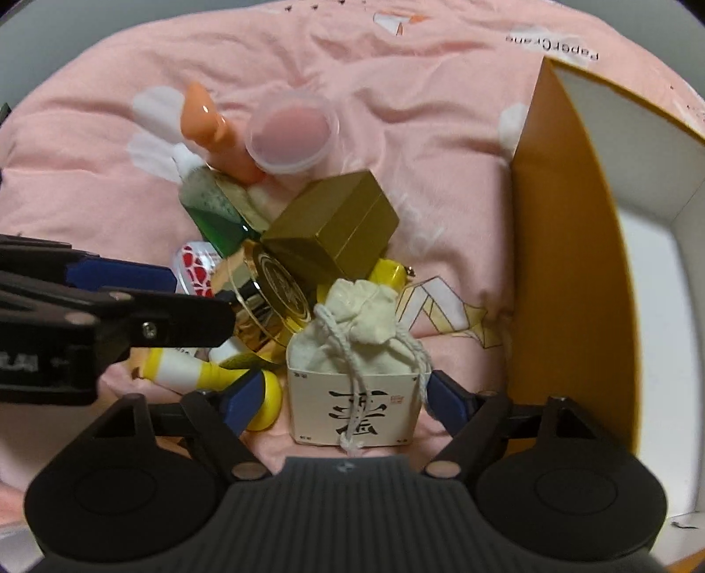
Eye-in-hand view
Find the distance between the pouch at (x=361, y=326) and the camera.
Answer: 14.2 centimeters
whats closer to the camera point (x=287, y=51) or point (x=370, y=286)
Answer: point (x=370, y=286)
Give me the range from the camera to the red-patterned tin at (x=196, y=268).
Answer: 19.6 centimeters
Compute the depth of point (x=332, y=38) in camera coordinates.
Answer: 29.9 centimeters
